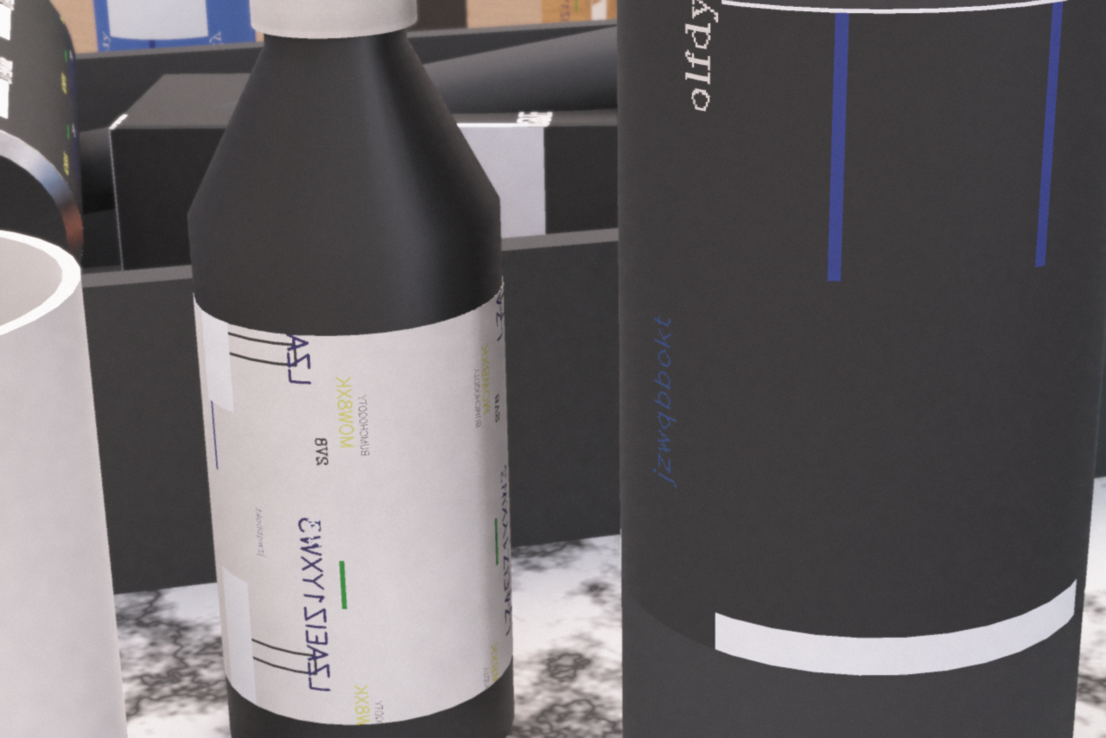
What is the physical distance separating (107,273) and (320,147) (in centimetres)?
11.8

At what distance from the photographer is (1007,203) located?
0.331 meters

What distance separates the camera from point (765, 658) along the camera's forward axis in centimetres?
36.1

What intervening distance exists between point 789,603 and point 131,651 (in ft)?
0.549

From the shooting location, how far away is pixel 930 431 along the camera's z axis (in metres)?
0.341

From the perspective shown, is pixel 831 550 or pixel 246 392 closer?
pixel 831 550

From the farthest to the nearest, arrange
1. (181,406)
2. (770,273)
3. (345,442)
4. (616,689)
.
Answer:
(181,406) → (616,689) → (345,442) → (770,273)

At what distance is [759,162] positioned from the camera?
0.331 m

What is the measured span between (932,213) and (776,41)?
0.037 meters

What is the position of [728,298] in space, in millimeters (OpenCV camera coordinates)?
(29, -12, 342)

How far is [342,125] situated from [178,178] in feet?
0.834

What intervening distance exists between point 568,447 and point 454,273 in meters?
0.130

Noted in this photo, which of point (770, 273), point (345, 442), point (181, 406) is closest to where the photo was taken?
point (770, 273)

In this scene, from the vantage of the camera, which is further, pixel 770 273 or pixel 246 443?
pixel 246 443

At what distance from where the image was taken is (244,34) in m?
0.733

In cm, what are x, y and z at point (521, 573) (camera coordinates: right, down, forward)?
(-0.7, 4.8, 48.7)

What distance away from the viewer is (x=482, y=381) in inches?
15.14

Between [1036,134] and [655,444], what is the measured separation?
0.086m

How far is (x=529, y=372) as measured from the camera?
1.594 feet

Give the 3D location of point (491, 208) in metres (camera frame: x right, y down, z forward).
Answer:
(-0.011, -0.029, 0.381)

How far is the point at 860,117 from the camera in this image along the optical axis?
1.060 ft

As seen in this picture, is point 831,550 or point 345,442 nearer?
point 831,550

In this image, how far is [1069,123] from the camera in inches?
13.10
